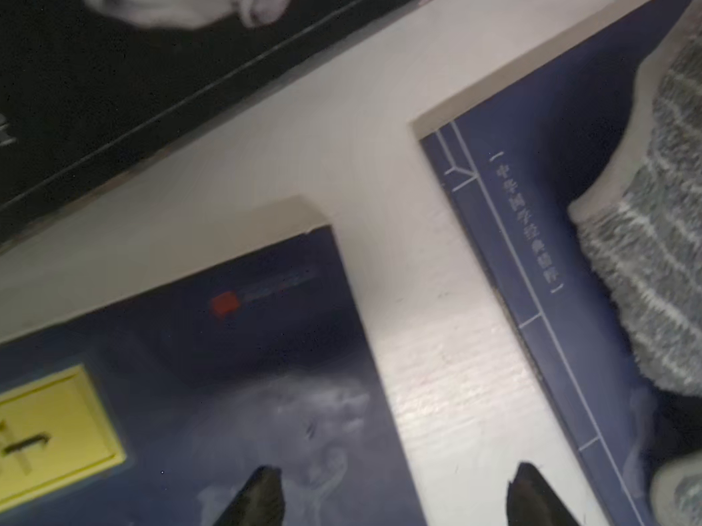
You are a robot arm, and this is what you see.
1. If the robot was trying to centre the glossy black softcover book, did its aim overshoot to the left?
no
2. To slide the glossy black softcover book to the horizontal centre of the photo, which way should it move, right or left?
right
